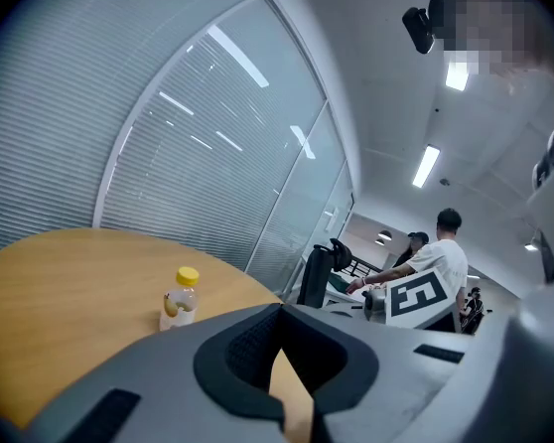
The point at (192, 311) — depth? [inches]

approx. 10.1 inches

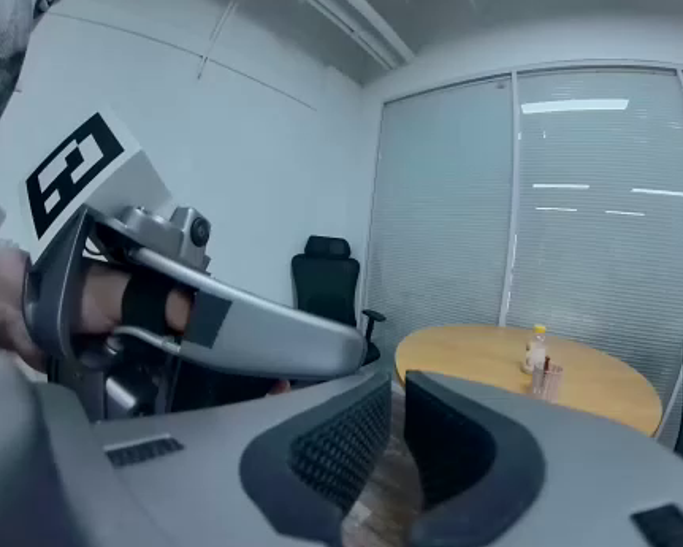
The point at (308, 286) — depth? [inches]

approx. 70.3 inches

